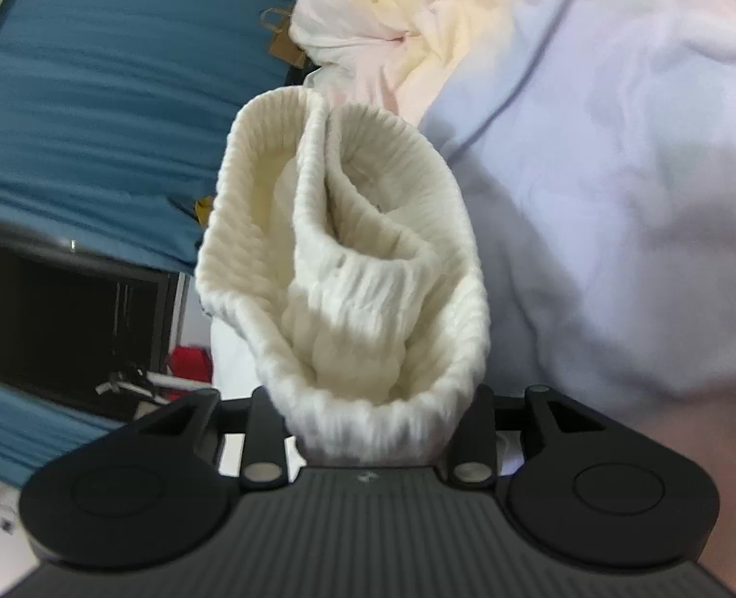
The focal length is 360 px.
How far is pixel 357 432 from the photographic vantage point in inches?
2.56

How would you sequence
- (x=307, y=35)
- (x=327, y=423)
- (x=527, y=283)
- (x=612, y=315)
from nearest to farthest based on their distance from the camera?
(x=327, y=423)
(x=612, y=315)
(x=527, y=283)
(x=307, y=35)

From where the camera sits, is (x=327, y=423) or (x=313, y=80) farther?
(x=313, y=80)

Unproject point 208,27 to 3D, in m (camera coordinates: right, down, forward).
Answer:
(-0.720, -1.199, 1.134)

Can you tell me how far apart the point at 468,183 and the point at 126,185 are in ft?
5.112

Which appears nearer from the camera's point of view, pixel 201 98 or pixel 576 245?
pixel 576 245

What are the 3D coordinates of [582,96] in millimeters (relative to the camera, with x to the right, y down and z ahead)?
(87, -81, 109)

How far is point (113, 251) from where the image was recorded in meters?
1.177

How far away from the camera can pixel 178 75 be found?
3.811ft

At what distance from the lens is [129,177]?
121.7cm

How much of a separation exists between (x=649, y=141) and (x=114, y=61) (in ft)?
5.965

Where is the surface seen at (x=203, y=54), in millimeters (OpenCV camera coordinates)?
(-724, -1057, 1174)

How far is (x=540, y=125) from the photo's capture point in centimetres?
13.1

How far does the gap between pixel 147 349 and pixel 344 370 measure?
194.2 cm

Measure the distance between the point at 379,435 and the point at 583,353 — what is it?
7.7 cm

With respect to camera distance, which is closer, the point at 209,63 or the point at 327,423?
the point at 327,423

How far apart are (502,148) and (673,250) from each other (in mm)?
99

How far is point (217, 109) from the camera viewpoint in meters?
1.270

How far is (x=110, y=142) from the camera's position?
1.134 m

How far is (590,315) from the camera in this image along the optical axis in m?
0.101

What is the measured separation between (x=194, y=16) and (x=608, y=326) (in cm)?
182.3

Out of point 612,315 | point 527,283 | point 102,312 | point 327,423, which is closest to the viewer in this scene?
point 327,423

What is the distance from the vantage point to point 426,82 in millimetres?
218
